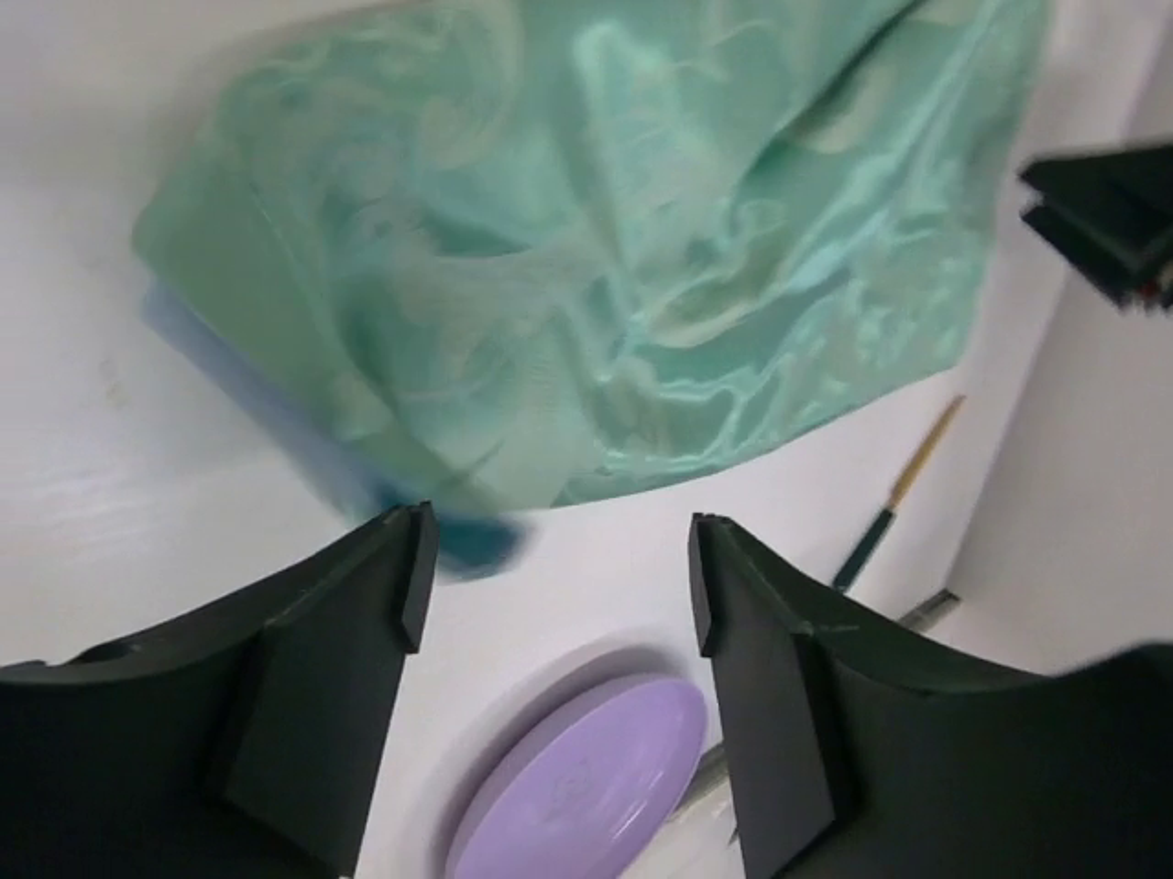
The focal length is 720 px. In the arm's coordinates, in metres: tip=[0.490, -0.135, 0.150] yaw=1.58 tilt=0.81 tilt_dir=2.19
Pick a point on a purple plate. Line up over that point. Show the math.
Purple plate: pixel (576, 801)
Where the gripper would land: (325, 370)
Gap right in the image ≈ 0.122 m
Gap up in the image ≈ -0.327 m
Image right, in the arm's axes = (cos(yaw), sin(yaw)) = (cos(1.58), sin(1.58)) = (-0.009, 1.000)
Image up, in the arm's axes = (-sin(yaw), cos(yaw)) = (-1.000, -0.009)
Move = gap right × image right + gap up × image up = 0.122 × (-0.009, 1.000) + (-0.327) × (-1.000, -0.009) = (0.326, 0.125) m
New position = tip + move = (0.490, -0.135) + (0.326, 0.125) = (0.816, -0.010) m
Distance to move = √(0.326² + 0.125²) = 0.349 m
Lined up before the move (within 0.02 m)? 0.349 ≥ 0.02, so no
